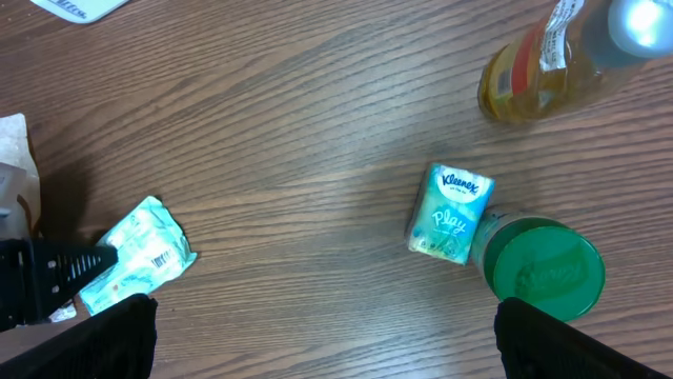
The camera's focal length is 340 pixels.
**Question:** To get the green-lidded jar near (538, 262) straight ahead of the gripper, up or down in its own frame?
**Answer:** down

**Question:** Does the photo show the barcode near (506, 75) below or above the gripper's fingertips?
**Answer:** above

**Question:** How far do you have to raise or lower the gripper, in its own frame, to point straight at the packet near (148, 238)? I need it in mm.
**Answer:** 113 mm down

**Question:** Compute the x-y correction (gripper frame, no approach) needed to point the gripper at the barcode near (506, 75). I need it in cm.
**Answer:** 11.1 cm right, then 4.6 cm up

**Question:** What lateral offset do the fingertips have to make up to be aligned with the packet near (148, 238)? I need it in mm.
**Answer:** 184 mm left

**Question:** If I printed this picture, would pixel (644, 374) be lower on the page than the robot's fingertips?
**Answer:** yes

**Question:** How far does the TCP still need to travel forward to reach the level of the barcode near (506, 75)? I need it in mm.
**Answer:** 160 mm

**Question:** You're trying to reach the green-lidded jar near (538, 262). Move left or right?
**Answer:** right

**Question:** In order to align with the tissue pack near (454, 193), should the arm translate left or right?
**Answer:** right

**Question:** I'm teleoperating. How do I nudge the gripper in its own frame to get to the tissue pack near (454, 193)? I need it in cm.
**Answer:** 9.3 cm right, then 4.3 cm down, then 16.9 cm forward

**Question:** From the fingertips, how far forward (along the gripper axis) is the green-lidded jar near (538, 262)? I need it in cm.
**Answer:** 10.5 cm

